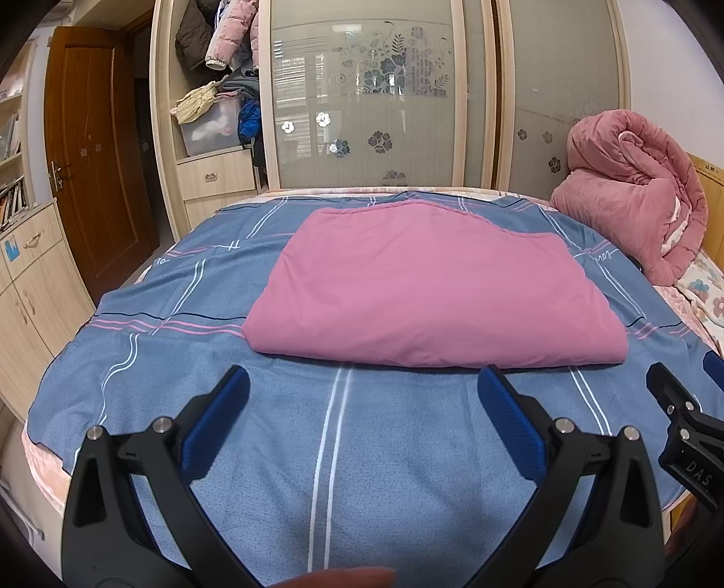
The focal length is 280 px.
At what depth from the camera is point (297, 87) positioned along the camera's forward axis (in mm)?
871

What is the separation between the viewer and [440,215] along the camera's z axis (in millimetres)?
460

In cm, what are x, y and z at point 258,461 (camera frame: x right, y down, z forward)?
(-9.5, 15.9, 20.5)

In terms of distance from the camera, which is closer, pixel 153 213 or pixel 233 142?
pixel 233 142

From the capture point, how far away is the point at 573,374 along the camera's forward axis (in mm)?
279

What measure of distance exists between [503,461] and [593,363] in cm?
20.6

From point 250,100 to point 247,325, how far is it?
43.37 inches

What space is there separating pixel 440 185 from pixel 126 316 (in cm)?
116.0

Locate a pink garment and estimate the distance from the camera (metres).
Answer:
(430, 285), 0.321 metres

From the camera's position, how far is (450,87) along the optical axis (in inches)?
33.61

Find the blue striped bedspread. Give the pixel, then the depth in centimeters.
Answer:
(317, 452), 22.0 centimeters

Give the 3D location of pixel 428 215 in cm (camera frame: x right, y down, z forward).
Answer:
(11.3, -12.4, 45.4)

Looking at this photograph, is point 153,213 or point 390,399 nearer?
point 390,399

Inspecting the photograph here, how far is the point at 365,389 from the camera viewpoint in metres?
0.287

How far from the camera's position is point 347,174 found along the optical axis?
1084mm

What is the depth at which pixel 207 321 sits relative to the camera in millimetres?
363

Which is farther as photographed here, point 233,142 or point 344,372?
point 233,142

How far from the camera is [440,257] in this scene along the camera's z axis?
36.1 centimetres

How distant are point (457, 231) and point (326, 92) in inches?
34.27
